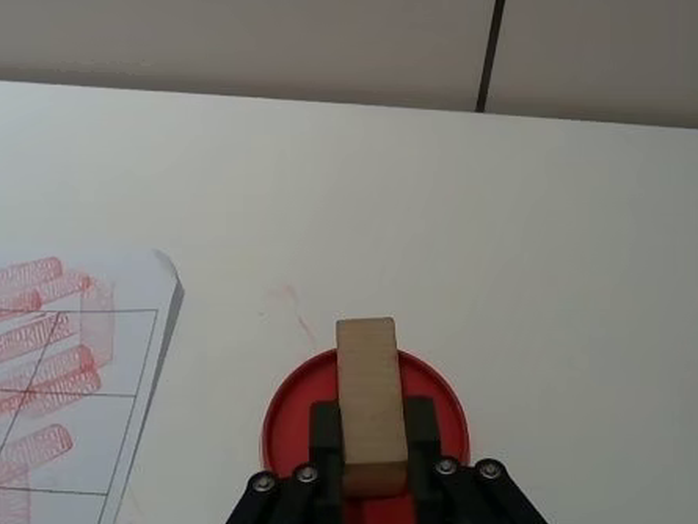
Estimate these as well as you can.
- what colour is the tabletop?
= the tabletop is white.
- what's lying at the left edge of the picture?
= paper with printed marks and lines
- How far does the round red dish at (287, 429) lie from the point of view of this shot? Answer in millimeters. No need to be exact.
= 189
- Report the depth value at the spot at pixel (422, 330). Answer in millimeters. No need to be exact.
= 232
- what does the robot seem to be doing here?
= it looks like it's inking a wooden stamp to print marks on paper.
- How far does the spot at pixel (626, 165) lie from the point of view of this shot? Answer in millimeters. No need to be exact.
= 291
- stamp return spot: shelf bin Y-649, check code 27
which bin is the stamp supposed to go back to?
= bin Y-649
